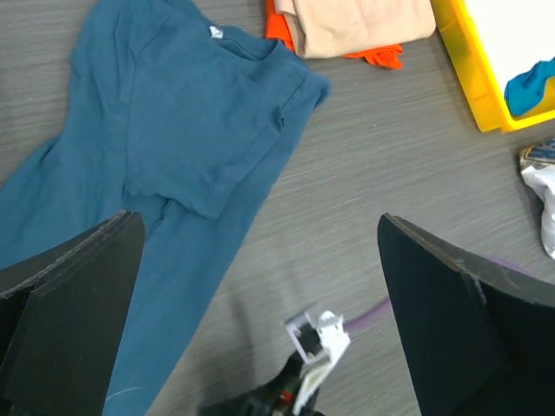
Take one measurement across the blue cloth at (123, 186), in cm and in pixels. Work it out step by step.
Actual span ≈ 22.2 cm
Endpoints: (49, 141), (235, 254)
Span in the image = √((235 - 49)² + (254 - 141)²) = 218 px
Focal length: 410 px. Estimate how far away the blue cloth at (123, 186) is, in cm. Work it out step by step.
Depth = focal length · actual span / span in the image = 410 · 22.2 / 218 = 41.8 cm
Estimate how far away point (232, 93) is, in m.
0.483
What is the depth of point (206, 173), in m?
0.453
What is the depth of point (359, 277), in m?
0.499
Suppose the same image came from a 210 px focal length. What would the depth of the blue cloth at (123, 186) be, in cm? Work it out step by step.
Depth = focal length · actual span / span in the image = 210 · 22.2 / 218 = 21.4 cm
